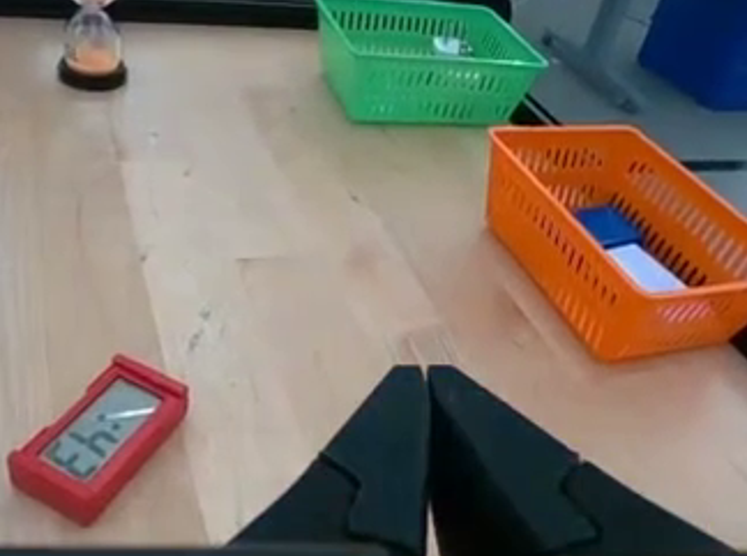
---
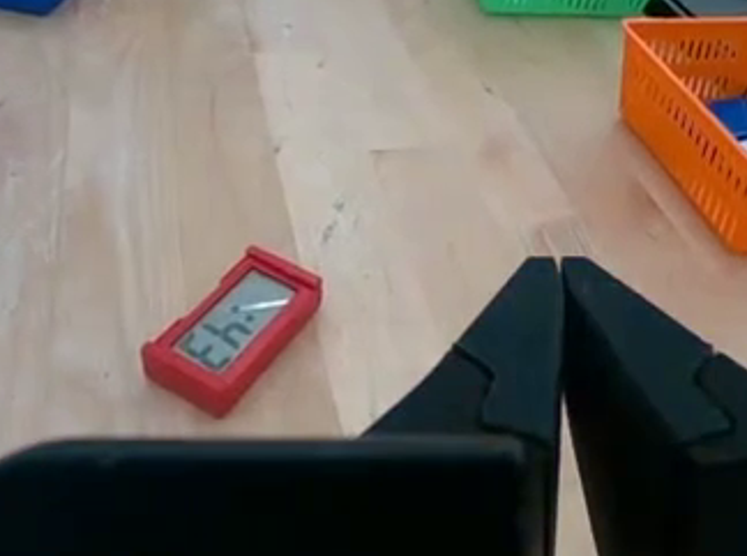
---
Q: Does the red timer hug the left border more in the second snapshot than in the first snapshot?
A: no
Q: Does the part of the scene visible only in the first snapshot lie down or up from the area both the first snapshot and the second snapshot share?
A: up
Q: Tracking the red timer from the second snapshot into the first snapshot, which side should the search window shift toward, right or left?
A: left
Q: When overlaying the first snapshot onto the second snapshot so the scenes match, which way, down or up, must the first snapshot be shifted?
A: up
